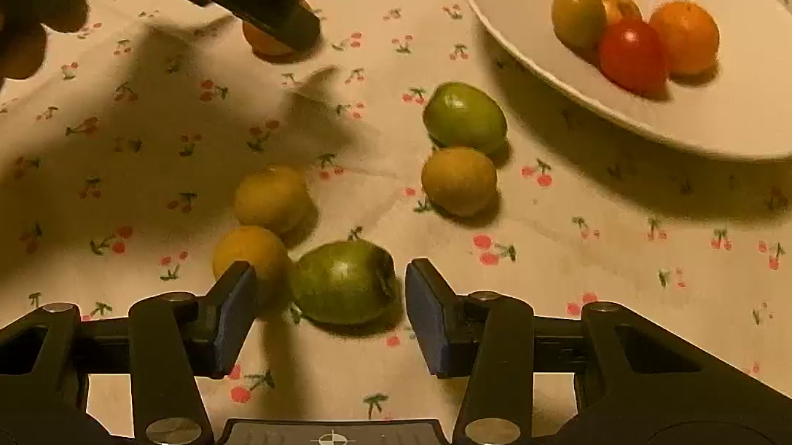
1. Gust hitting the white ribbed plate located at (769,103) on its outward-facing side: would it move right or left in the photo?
left
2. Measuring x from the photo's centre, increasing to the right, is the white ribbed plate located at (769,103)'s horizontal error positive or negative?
positive
